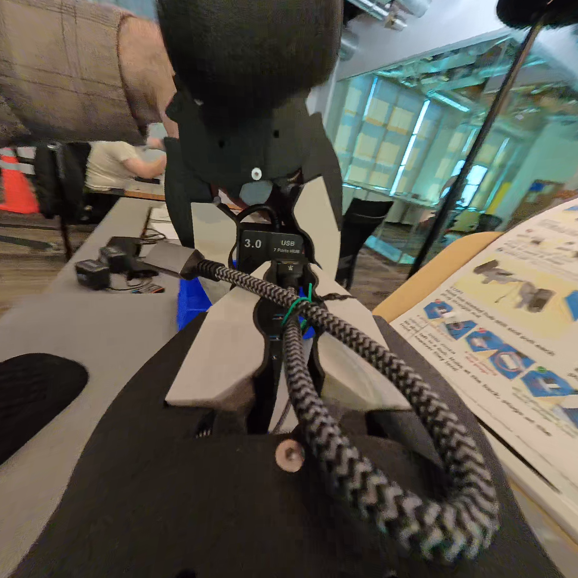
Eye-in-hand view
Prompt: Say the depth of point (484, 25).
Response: Approximately 89 in.

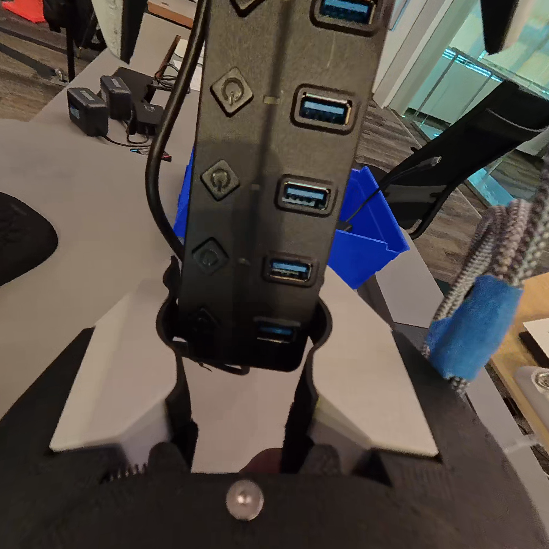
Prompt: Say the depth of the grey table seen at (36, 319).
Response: Approximately 11 in.

